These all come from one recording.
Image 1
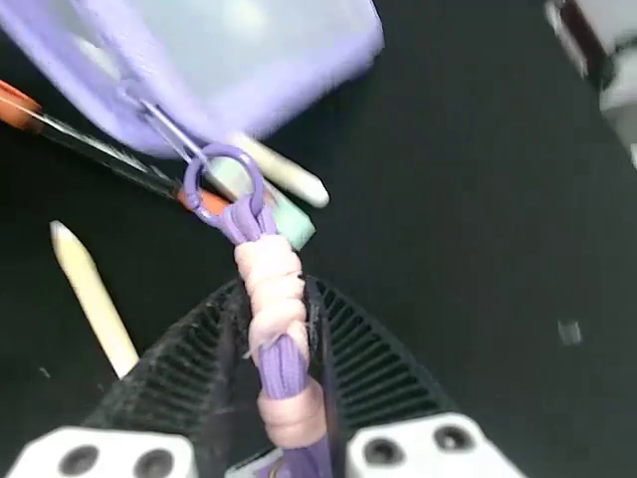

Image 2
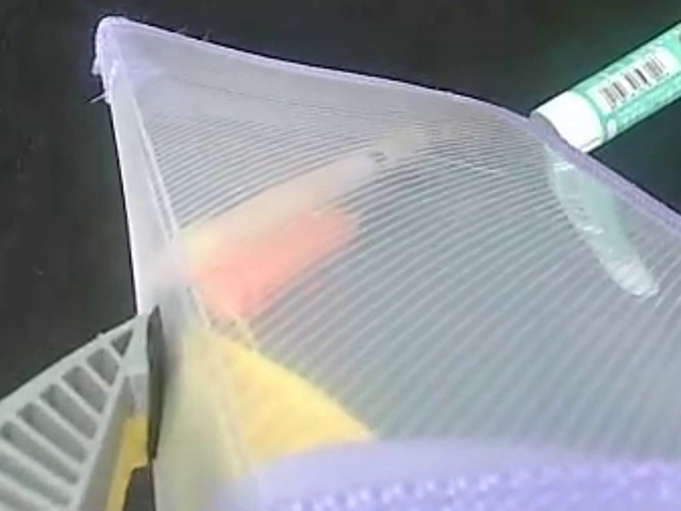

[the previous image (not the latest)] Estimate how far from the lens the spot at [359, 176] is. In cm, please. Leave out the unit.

27.3

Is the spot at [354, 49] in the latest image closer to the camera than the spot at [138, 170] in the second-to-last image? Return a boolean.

false

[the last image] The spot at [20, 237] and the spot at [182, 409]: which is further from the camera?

spot at [20, 237]

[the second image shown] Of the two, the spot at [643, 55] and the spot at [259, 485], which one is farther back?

spot at [643, 55]

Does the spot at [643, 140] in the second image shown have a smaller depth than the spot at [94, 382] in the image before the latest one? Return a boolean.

false

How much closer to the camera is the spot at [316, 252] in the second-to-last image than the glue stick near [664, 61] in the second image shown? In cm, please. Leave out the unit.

4.6

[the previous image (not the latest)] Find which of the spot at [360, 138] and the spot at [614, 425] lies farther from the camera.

spot at [614, 425]

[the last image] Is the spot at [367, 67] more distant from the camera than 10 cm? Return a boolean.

true

